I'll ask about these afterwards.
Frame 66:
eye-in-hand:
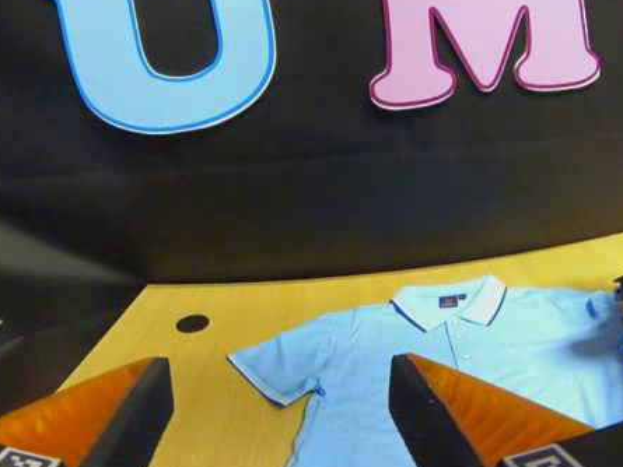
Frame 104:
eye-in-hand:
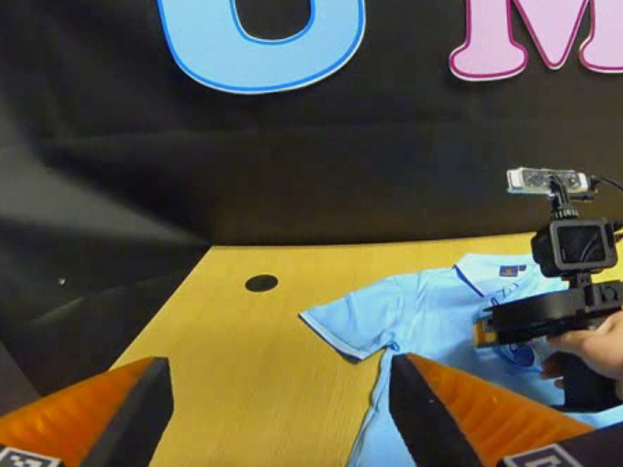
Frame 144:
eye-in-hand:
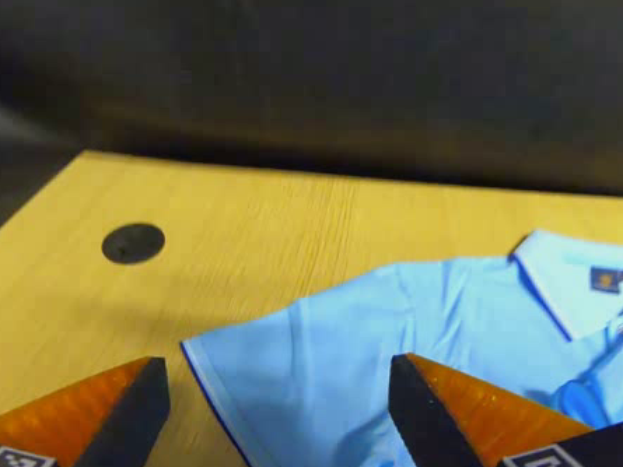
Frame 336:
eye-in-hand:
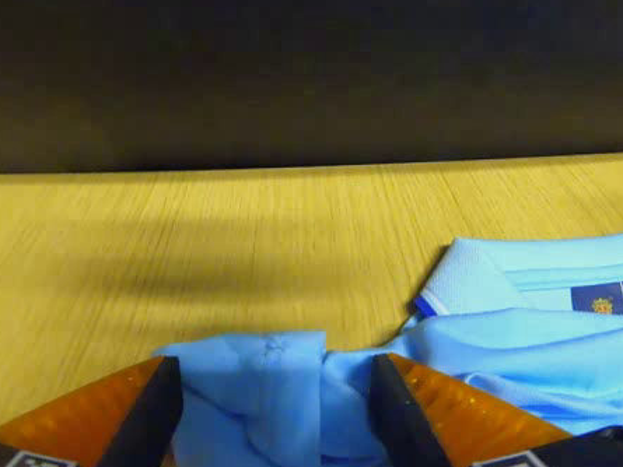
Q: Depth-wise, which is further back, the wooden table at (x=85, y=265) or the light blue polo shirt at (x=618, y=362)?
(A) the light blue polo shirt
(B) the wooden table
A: B
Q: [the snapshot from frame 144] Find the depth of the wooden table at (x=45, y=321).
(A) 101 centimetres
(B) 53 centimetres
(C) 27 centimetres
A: C
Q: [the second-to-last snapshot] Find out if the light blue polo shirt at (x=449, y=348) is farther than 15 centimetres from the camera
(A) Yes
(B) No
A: A
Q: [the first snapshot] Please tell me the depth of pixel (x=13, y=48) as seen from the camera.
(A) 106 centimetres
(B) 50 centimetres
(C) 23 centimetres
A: B
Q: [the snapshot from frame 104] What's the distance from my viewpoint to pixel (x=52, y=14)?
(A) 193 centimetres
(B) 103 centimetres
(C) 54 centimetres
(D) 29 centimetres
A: C
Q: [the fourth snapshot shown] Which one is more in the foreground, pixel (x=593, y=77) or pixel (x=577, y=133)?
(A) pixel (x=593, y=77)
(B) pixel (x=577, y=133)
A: A
